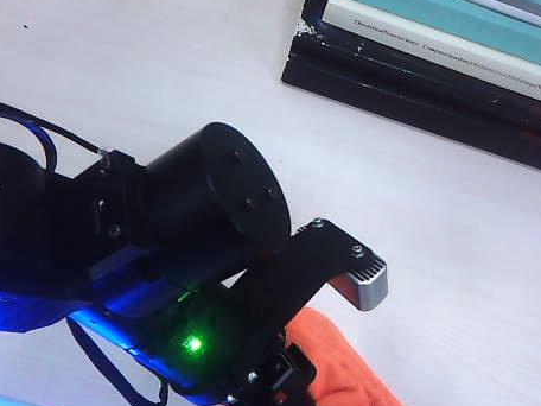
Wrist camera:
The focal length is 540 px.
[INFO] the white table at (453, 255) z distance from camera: 45.3 cm
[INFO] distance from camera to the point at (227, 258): 21.1 cm
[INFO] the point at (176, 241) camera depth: 20.8 cm
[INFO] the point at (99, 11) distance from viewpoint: 50.3 cm
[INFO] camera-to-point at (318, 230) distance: 30.9 cm
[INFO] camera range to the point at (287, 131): 48.0 cm
